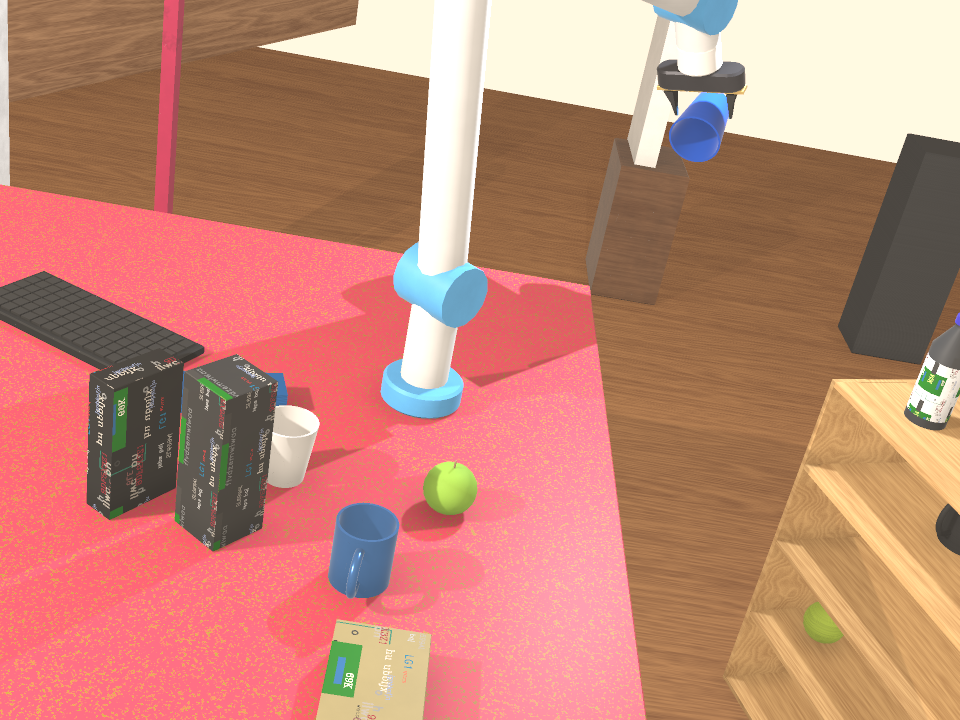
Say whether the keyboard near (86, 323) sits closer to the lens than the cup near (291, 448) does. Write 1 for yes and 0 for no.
0
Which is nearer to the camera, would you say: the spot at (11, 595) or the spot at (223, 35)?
The spot at (11, 595)
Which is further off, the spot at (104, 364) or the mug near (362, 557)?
The spot at (104, 364)
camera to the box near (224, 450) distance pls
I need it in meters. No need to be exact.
Around 1.2 meters
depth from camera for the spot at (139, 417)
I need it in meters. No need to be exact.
Around 1.3 meters
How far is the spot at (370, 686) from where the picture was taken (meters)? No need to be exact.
Around 1.1 meters
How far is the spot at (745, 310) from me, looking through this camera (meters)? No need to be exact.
Around 3.9 meters
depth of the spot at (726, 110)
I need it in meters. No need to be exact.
Around 1.9 meters
